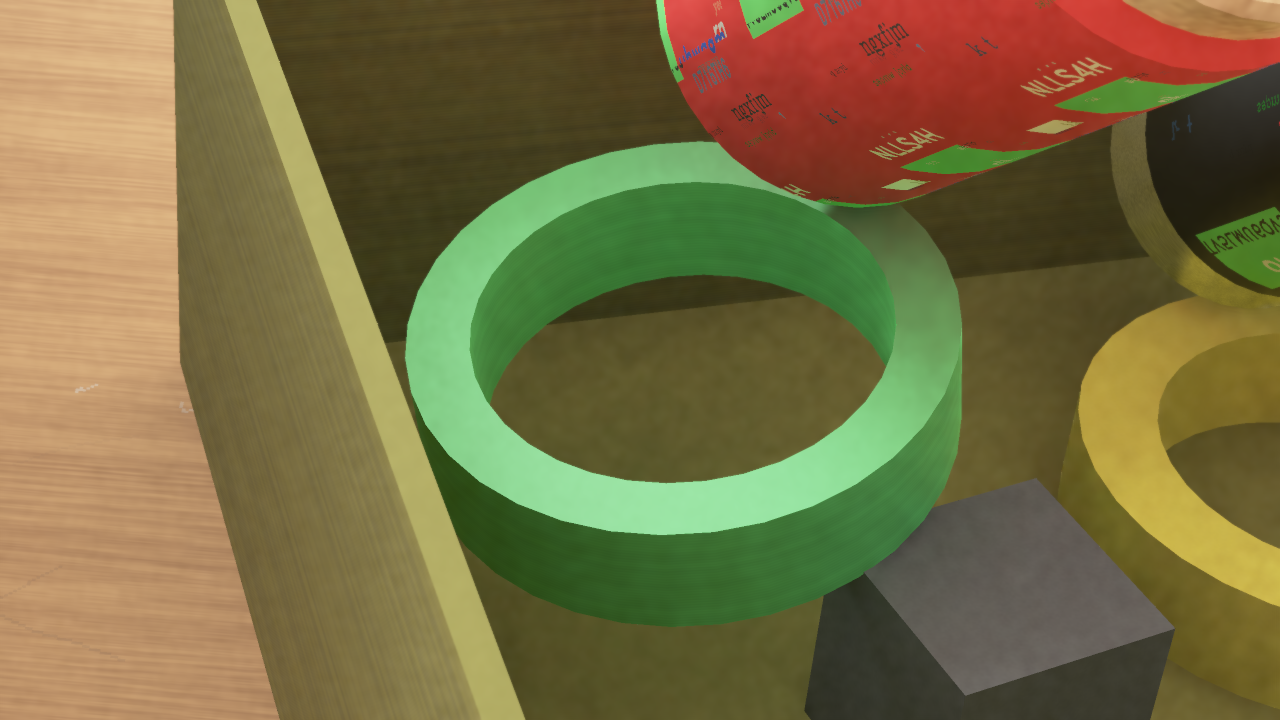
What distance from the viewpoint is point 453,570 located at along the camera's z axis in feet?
1.182

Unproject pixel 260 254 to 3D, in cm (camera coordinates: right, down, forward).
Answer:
(-6.4, -1.8, 46.4)

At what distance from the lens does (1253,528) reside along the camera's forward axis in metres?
0.566

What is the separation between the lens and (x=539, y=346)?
23.39 inches

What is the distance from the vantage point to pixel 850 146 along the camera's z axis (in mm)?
468

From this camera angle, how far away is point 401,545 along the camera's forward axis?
375 mm

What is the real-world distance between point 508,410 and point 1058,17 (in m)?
0.215

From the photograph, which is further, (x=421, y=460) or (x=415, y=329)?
(x=415, y=329)

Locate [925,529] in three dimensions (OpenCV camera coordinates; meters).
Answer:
(0.051, 0.030, 0.490)

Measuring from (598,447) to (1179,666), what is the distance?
0.125 m

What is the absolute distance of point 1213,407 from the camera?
1.925 ft

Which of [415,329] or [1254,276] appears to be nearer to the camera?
[415,329]

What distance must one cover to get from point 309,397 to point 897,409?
0.342ft

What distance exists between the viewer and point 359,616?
41.2 centimetres

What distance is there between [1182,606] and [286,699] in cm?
16.9

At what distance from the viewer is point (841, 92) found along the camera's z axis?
451 millimetres

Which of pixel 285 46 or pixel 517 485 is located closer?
pixel 517 485
